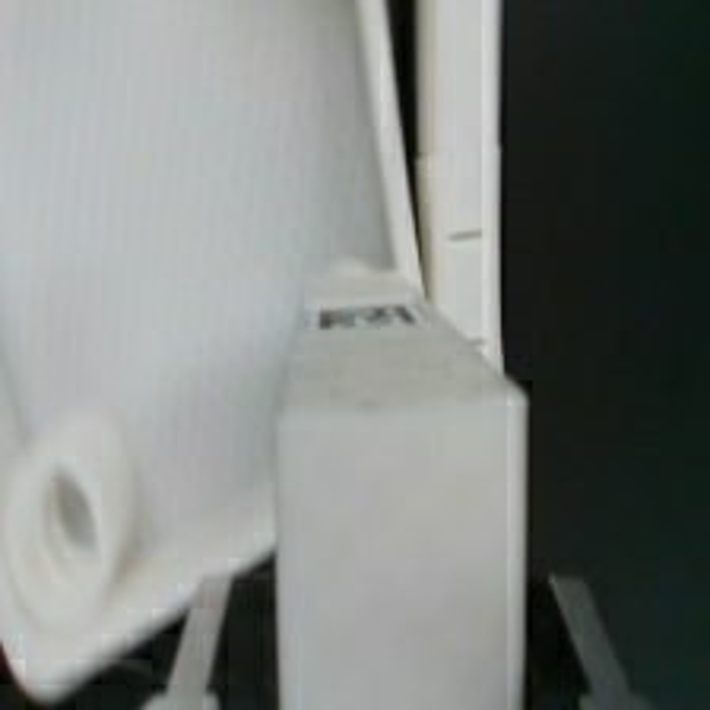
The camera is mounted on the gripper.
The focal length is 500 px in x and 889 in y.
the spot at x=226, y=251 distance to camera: 18 cm
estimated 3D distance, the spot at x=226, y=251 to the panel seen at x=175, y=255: 2 cm
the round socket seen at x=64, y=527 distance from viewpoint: 19 cm
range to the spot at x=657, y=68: 18 cm
